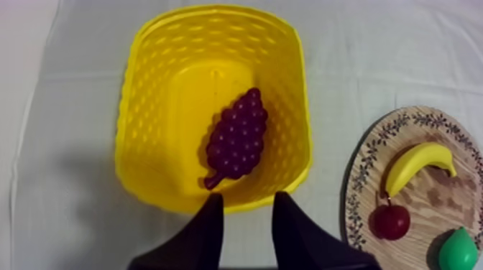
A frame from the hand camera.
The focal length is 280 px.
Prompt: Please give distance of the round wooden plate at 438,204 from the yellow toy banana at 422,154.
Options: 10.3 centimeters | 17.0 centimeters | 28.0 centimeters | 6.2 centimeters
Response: 10.3 centimeters

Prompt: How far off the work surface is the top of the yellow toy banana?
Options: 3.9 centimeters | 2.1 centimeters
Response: 3.9 centimeters

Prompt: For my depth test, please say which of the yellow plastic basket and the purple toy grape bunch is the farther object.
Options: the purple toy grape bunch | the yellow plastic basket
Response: the yellow plastic basket

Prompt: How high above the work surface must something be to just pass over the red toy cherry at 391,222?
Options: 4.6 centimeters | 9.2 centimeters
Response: 4.6 centimeters

